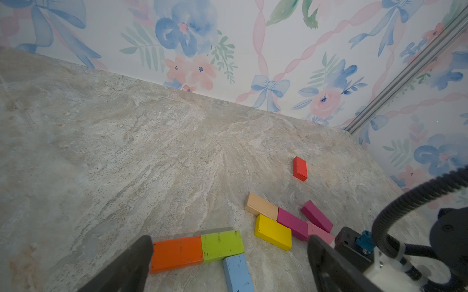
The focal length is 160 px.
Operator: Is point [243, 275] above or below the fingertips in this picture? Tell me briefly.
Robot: Point [243, 275] appears below the fingertips in the picture.
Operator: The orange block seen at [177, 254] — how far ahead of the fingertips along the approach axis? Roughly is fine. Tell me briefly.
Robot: Still 60mm.
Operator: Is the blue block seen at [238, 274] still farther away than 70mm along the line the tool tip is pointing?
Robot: no
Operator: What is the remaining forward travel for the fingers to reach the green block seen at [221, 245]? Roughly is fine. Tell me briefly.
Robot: Roughly 80mm ahead of the tips.
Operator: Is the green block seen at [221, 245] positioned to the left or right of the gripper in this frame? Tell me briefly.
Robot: Confirmed: left.
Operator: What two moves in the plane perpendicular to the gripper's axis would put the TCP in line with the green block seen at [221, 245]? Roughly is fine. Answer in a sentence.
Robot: To line the gripper up with the green block seen at [221, 245] in its own frame, it should move 12mm to the left and 121mm down.
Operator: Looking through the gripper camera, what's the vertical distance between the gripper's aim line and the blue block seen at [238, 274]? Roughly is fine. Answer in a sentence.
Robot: Offset is 138mm down.
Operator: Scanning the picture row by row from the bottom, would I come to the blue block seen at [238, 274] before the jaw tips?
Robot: Yes.
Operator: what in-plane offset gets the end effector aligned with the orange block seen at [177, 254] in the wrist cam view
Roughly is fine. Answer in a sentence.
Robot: Move the gripper 64mm to the left and 107mm down.
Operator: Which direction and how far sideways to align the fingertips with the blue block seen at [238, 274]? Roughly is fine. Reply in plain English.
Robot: Roughly 10mm to the right for the blue block seen at [238, 274].
